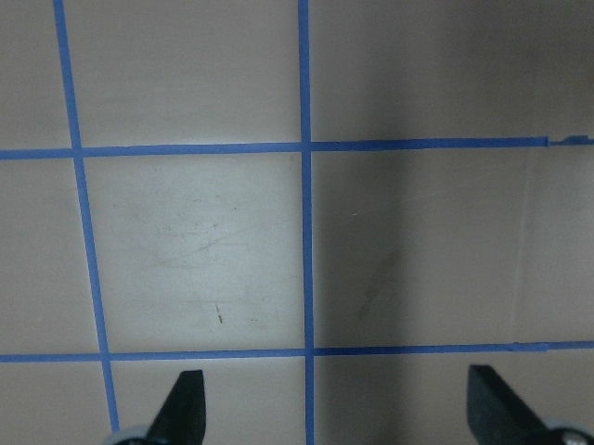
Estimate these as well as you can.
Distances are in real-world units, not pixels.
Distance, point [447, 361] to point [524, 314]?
4.1 in
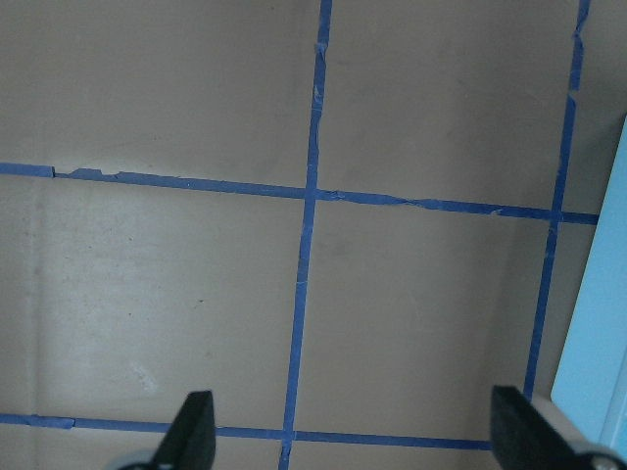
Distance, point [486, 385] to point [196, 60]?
16.4 in
